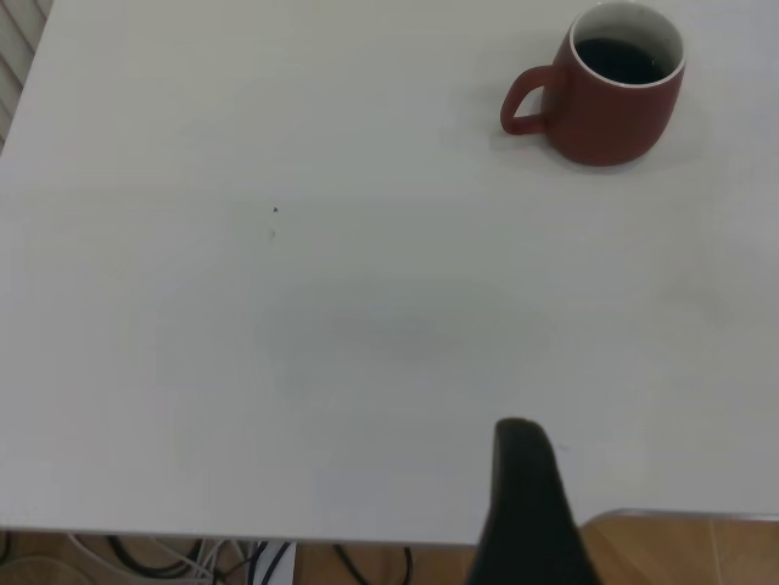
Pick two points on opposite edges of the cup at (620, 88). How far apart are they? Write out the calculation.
Actual span ~ 9.0 cm
Edges: (554, 59), (672, 111)
Span in pixels = sqrt((672 - 554)**2 + (111 - 59)**2) = 129 px
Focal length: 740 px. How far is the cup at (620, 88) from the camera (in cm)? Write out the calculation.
Distance = focal length * actual span / span in pixels = 740 * 9.0 / 129 = 51.6 cm
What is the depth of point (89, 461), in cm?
47.8
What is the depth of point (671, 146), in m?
0.571
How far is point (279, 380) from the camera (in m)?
0.497
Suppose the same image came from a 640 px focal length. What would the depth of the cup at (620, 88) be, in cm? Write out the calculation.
Distance = focal length * actual span / span in pixels = 640 * 9.0 / 129 = 44.7 cm
